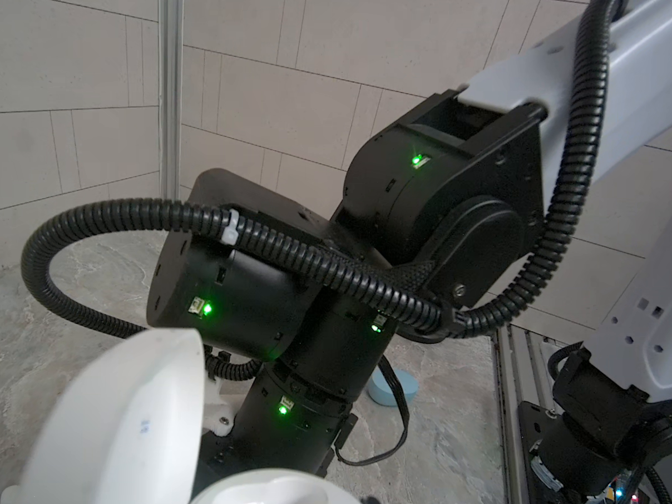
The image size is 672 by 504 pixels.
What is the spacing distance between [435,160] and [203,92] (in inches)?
28.11

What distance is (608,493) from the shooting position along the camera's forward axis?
1.383 feet

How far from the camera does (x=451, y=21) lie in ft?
2.043

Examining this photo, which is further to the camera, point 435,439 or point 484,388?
point 484,388

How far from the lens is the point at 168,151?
2.604ft

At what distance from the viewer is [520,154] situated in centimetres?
16.0

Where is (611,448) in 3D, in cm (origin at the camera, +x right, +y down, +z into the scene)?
(25.1, 17.2, 36.9)

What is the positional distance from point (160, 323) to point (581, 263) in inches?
27.54

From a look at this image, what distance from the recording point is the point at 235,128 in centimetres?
76.2

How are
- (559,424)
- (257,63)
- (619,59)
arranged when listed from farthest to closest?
(257,63)
(559,424)
(619,59)

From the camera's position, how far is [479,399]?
52.1cm

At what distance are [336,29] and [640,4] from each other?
554mm

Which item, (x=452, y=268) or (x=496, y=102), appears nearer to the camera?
(x=452, y=268)

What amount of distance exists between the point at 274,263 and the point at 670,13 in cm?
17.5

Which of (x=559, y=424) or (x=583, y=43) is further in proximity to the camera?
(x=559, y=424)

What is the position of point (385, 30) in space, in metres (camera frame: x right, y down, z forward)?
(0.069, -0.315, 0.647)

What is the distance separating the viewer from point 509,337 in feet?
2.274

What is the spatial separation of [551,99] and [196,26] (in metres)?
0.732

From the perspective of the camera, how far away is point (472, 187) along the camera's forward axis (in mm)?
159

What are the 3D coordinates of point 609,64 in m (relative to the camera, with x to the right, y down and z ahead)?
(0.100, -0.063, 0.168)

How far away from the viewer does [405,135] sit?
187 mm

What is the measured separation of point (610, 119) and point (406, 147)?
8.0 cm

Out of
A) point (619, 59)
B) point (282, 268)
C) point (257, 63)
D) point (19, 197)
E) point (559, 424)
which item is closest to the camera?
point (282, 268)
